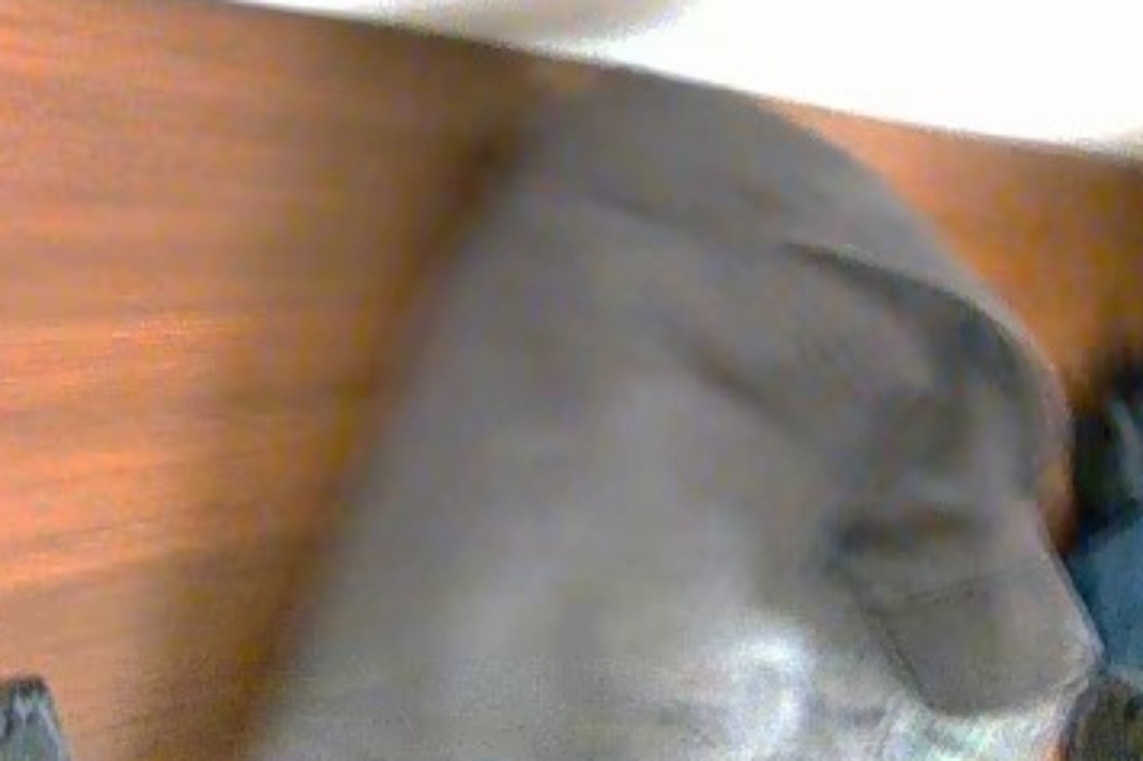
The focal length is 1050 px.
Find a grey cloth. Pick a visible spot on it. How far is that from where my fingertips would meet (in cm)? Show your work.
Where the fingertips would meet: pixel (567, 731), depth ≈ 9.5 cm
Grey cloth: pixel (698, 605), depth ≈ 29.6 cm
Ahead = object depth - fingertip depth = 29.6 - 9.5 = 20.1 cm
Right of the fingertips ≈ 3.5 cm
Down from the fingertips ≈ 3.5 cm
Total distance = √(ahead² + right² + down²) = √(20.1² + 3.5² + 3.5²) = 20.7 cm
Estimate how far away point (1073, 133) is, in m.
0.69
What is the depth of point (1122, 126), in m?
0.70
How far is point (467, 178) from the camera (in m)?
0.34
